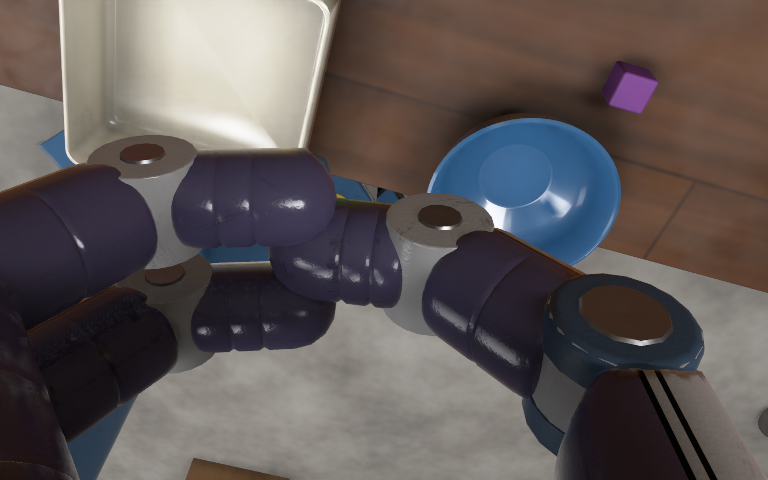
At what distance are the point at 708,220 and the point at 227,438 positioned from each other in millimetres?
1883

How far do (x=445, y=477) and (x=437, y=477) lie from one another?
1.07 inches

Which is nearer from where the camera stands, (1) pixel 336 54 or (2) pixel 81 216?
(2) pixel 81 216

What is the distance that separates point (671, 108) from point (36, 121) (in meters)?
1.404

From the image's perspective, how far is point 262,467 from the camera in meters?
2.105

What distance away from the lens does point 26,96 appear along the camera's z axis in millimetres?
1348

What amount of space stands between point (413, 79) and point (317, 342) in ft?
4.650

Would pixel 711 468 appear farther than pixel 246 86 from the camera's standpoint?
No

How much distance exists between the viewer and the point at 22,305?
7.6cm

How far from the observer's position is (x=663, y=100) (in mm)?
383

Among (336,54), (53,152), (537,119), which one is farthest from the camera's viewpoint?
(53,152)

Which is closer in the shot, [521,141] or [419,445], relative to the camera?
[521,141]

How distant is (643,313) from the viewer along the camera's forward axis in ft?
0.265

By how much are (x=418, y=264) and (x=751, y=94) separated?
0.369 m

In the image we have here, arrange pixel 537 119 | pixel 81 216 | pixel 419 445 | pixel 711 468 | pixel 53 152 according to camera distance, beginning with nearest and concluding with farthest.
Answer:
pixel 711 468, pixel 81 216, pixel 537 119, pixel 53 152, pixel 419 445

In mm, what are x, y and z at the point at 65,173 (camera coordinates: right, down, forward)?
(-46, -10, 88)

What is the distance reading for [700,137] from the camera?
1.298 feet

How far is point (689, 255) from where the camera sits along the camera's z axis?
45.0cm

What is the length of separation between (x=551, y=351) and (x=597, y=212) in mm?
337

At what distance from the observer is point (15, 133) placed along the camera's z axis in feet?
4.606

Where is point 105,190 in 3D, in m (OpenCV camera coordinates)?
(-0.039, -0.007, 0.085)

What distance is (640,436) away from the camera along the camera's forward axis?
0.065 metres

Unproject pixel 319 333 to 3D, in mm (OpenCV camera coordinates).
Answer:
(-12, 17, 111)
